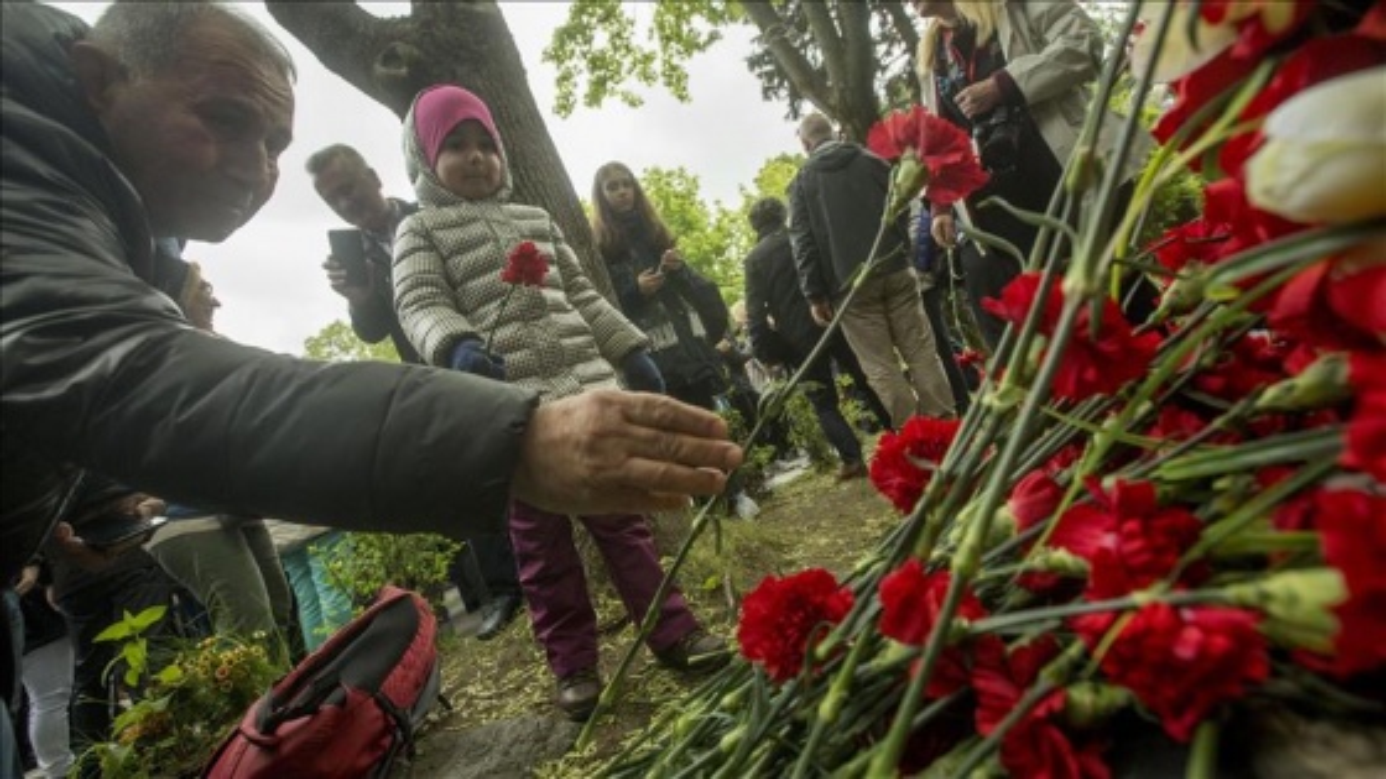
**Work out how long the person holding phone at pixel (382,322) is. Use metres.**
1.54 meters.

**What would you say the width of the pink knit hat at pixel (446,117) is in metres?**
0.17 meters.

**Which sits further from the lens, the black jacket sleeve at pixel (805,243) or the pink knit hat at pixel (446,117)?**
The black jacket sleeve.

